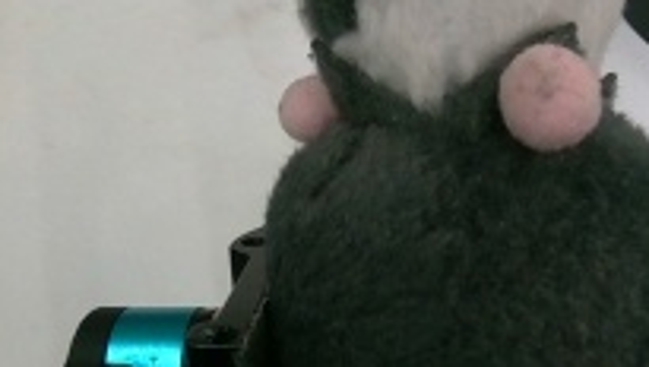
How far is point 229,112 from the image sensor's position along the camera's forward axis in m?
0.306

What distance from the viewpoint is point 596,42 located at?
2.67 inches

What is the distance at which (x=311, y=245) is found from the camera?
6.6 centimetres

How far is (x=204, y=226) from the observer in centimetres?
27.9

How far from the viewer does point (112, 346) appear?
73 mm

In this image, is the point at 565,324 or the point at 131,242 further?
the point at 131,242

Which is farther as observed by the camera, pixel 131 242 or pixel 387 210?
pixel 131 242

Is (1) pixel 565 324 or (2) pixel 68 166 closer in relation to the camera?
(1) pixel 565 324

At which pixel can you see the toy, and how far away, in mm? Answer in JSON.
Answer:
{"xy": [482, 327], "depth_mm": 58}

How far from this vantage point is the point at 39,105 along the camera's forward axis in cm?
31.7

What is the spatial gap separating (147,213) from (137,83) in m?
0.066

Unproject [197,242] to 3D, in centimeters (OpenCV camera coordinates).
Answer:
(-4.9, 2.4, 27.6)

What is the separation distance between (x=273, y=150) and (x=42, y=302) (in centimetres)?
10.7

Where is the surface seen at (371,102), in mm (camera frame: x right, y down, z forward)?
(5, -8, 67)

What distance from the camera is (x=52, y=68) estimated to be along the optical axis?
1.074 ft

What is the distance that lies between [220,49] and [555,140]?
0.909ft

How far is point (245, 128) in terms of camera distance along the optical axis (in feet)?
0.985
